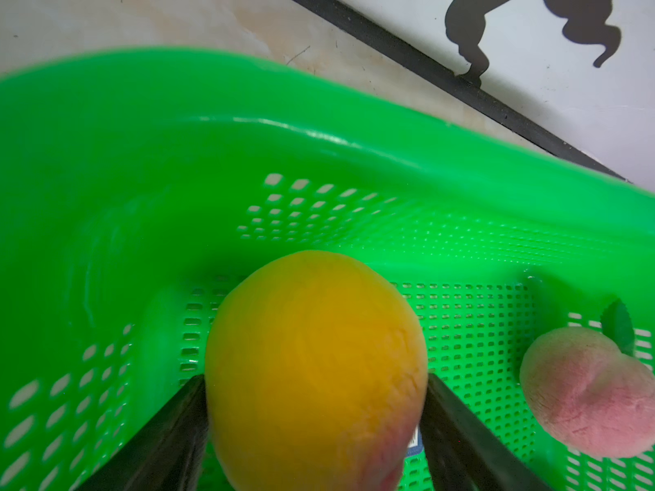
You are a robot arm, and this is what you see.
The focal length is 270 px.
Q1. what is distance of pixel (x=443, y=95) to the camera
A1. ~0.205 meters

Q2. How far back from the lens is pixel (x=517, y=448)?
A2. ~0.230 meters

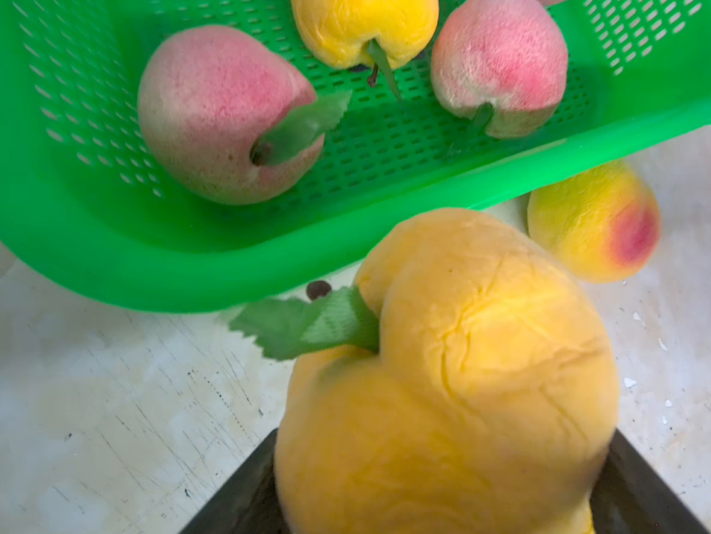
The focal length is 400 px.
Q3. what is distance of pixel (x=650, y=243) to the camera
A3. ~0.194 meters

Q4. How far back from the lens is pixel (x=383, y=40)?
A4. ~0.201 meters

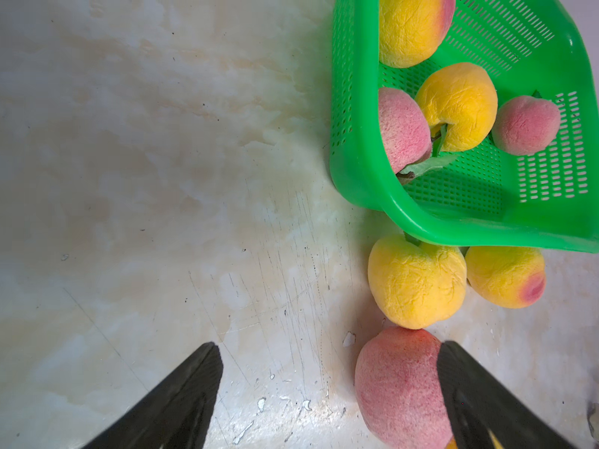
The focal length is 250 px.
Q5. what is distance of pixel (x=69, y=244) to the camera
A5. ~0.151 meters

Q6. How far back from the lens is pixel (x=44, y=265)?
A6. ~0.146 meters

